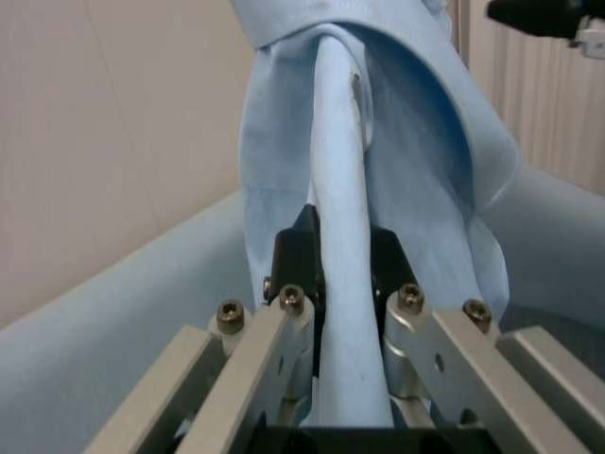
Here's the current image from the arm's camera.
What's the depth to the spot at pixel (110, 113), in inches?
about 18.4 inches

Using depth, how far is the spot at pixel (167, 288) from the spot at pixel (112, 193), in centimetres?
about 15.4 centimetres

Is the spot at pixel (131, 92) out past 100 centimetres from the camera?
no

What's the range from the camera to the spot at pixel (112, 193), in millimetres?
about 488 millimetres

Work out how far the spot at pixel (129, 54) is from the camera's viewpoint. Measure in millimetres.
about 470 millimetres

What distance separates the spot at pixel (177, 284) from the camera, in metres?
about 0.460 metres

